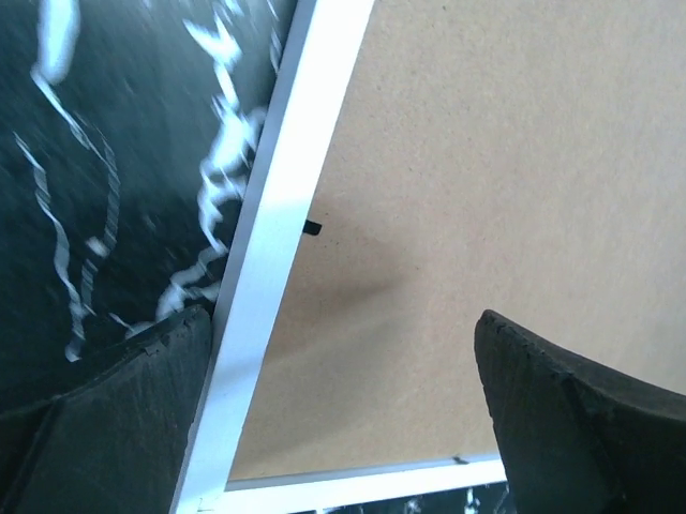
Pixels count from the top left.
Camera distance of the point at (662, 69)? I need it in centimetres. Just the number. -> 19.4
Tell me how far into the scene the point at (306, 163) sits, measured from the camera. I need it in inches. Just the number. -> 5.4
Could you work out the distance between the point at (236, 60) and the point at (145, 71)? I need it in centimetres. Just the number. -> 2.4
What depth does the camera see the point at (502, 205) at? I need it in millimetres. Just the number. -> 183
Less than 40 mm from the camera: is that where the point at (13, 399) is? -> No
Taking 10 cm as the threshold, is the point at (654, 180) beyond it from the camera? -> Yes
